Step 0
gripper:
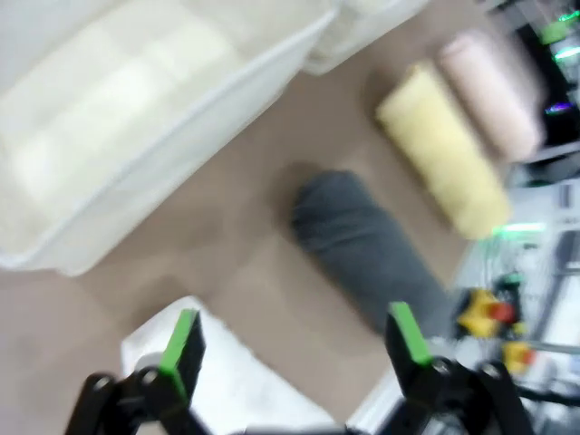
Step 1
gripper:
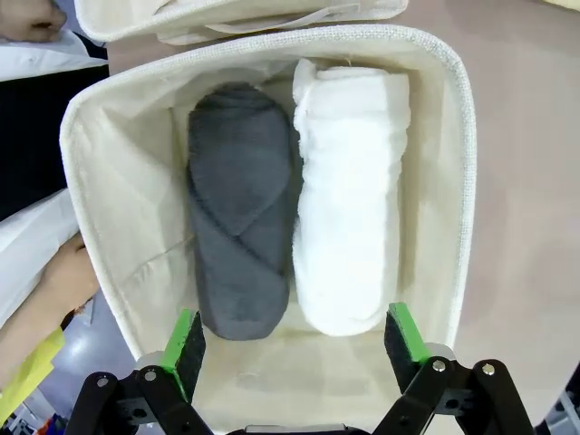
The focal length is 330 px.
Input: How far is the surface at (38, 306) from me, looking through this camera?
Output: about 30.7 cm
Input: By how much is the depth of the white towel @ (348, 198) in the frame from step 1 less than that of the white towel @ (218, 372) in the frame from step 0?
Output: 7.4 cm
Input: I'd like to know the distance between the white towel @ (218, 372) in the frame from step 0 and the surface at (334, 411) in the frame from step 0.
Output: about 14.2 cm
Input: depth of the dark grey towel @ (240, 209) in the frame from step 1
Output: about 23.3 cm
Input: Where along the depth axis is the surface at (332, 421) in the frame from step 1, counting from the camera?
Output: about 24.3 cm
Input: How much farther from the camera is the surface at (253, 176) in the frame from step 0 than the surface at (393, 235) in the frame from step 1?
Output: 9.1 cm
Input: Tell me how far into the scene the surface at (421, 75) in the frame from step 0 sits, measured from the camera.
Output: about 32.2 cm
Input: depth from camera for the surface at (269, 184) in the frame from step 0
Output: about 32.2 cm
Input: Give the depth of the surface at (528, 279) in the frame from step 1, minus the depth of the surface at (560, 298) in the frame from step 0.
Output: -44.6 cm
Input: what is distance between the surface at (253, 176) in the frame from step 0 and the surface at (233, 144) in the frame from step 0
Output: about 3.7 cm
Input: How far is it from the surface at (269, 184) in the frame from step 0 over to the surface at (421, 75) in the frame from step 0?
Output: about 21.2 cm
